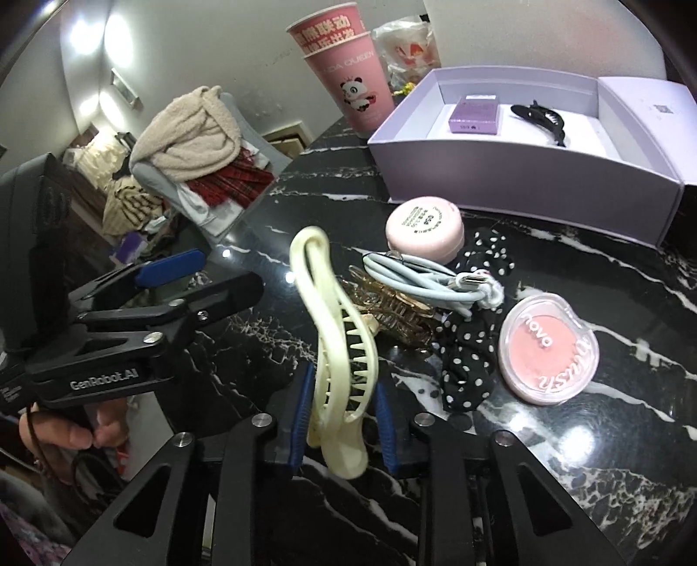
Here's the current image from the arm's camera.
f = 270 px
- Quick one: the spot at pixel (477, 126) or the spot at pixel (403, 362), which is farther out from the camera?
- the spot at pixel (477, 126)
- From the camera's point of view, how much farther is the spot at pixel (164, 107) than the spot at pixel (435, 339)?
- 899 millimeters
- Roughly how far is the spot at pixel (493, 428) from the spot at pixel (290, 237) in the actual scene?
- 219 millimeters
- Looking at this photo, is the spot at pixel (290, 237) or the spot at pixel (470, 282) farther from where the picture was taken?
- the spot at pixel (290, 237)
